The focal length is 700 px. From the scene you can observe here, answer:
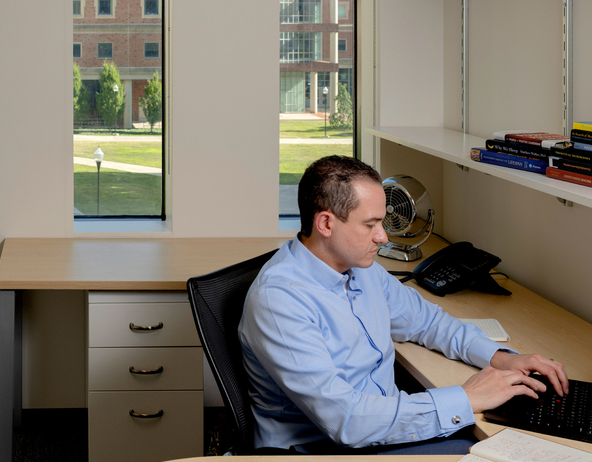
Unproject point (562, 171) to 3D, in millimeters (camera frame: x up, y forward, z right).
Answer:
(143, 1692, 643)

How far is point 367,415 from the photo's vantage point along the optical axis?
1493 millimetres

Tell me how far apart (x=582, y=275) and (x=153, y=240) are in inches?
68.5

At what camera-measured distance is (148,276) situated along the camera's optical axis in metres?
2.45

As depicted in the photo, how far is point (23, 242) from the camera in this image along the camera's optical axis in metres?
2.95

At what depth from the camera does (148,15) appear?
3209mm

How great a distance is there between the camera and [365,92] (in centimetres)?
324

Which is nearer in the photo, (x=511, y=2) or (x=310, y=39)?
(x=511, y=2)

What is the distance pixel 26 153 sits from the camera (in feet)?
9.76

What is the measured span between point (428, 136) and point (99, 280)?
4.43 feet

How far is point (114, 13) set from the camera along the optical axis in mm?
3184

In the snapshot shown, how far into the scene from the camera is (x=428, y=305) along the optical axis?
6.48 ft

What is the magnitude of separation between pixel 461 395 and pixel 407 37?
200 cm

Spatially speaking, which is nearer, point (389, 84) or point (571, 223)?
point (571, 223)

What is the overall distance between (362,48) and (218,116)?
76cm

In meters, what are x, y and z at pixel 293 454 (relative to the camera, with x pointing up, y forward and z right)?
(-0.46, 1.47, 0.00)

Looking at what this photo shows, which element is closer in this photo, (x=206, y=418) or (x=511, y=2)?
(x=511, y=2)

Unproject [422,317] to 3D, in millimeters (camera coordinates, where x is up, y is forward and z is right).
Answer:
(-238, 1939, 347)

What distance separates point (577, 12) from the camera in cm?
206

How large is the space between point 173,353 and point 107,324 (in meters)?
0.25

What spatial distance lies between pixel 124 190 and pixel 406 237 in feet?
4.47
